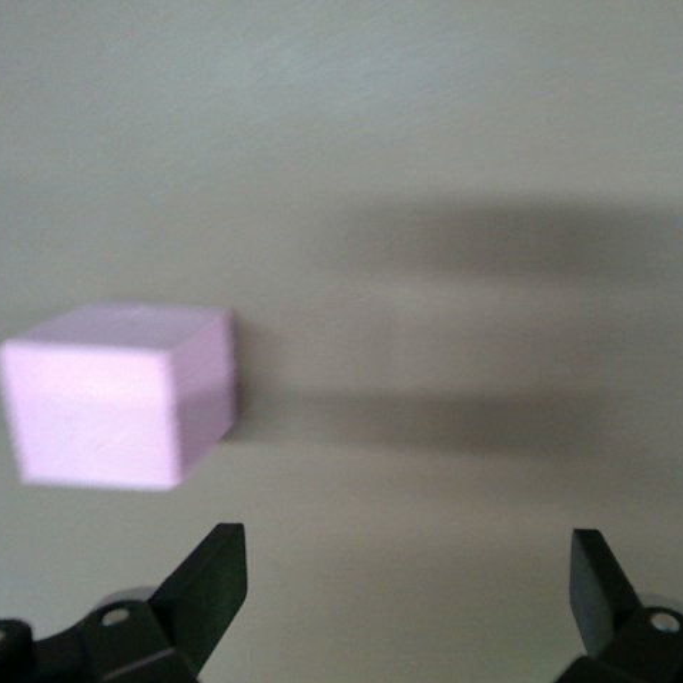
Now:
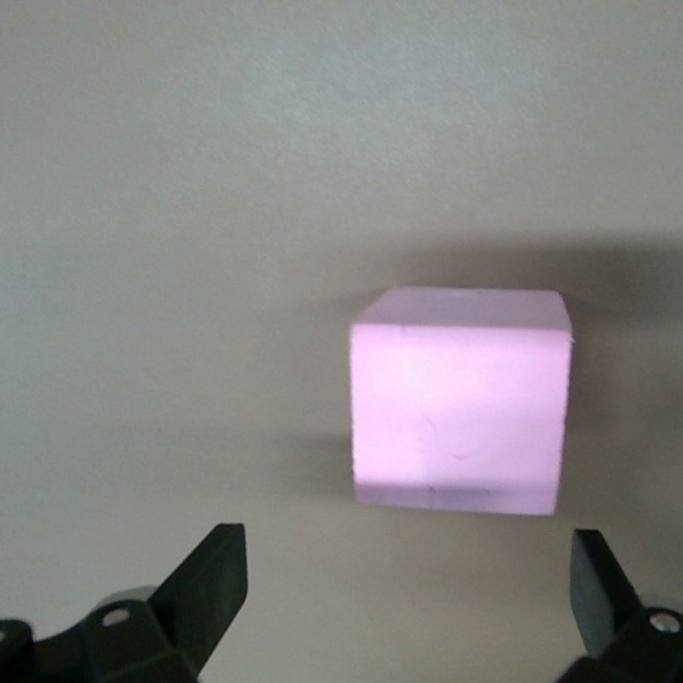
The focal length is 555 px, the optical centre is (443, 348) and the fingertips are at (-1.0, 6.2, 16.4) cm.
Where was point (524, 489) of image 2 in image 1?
[148, 467]
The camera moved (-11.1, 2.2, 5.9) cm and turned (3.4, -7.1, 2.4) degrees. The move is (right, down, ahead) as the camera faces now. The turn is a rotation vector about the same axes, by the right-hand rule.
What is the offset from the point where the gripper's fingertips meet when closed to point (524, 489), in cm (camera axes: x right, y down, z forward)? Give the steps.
In image 1: (148, 467)
Lens distortion: small
Corrected for the turn = (148, 467) rotated by (-3.4, 7.1, -2.4) degrees = (233, 505)
Parallax in x = 233 - 524 = -291 px
Pixels from centre = 233 - 443 = -210 px
Depth = (focal length · move right - pixels from centre · move ahead) / parallax = (555 · (-11.1) - (-210) · 5.9) / (-291) = (-6160.5 - (-1239)) / (-291) = -4921.5 / (-291) = 16.9 cm
Right of the camera = (x - centre x) · depth / focal length = (524 - 443) · 16.9 / 555 = 2.5 cm
Down from the camera = (y - centre y) · depth / focal length = (489 - 348) · 16.9 / 555 = 4.3 cm
From the fingertips = (right, down, depth) - fingertips = (2.5, 4.3, 16.9) - (-1.0, 6.2, 16.4) = (3.5, -1.9, 0.5) cm
Would the fingertips close on that exact spot? maybe
